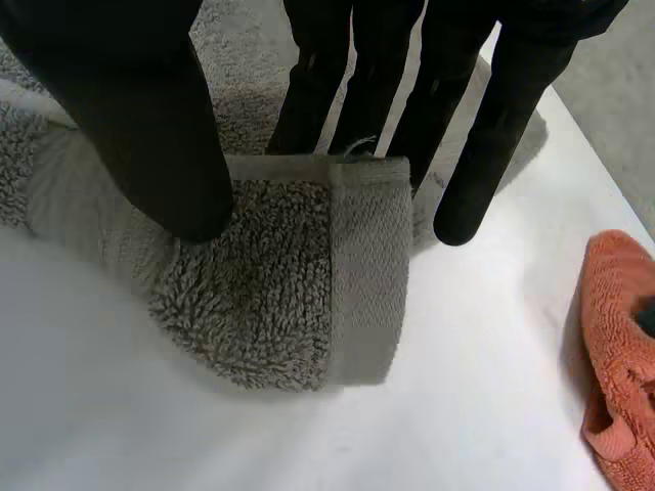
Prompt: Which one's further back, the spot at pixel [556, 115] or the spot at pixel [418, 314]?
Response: The spot at pixel [556, 115].

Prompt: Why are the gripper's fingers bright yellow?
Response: The gripper's fingers aren't yellow; they are black.

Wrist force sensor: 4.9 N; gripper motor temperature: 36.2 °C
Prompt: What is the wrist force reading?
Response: 4.9 N

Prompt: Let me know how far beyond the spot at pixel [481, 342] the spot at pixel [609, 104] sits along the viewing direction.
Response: 0.303 m.

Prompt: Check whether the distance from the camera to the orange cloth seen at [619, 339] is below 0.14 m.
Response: No.

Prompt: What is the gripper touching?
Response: It appears to be touching or gripping a grey terry cloth, like a towel.

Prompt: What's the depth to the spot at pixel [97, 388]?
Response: 0.117 m.

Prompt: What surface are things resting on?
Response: They are resting on a smooth white surface, like a tabletop.

